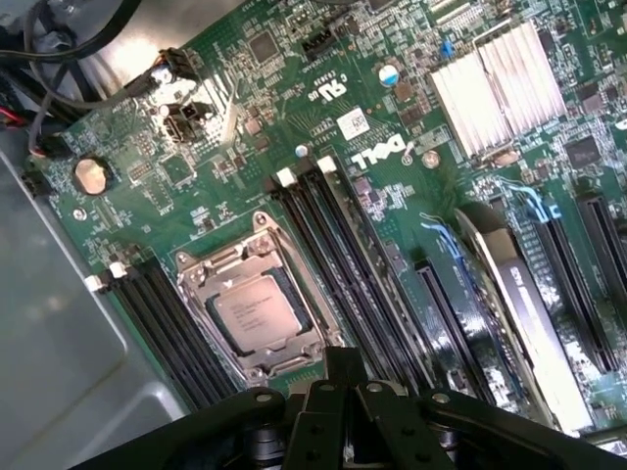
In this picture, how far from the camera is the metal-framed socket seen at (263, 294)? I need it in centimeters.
21.8 cm
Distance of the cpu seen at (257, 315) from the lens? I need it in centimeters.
22.2 cm
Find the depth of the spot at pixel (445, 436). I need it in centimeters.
9.4 cm
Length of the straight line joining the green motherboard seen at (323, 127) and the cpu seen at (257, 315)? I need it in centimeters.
11.1 cm
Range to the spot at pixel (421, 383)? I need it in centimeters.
22.1 cm
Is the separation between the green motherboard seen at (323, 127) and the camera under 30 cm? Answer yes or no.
Yes
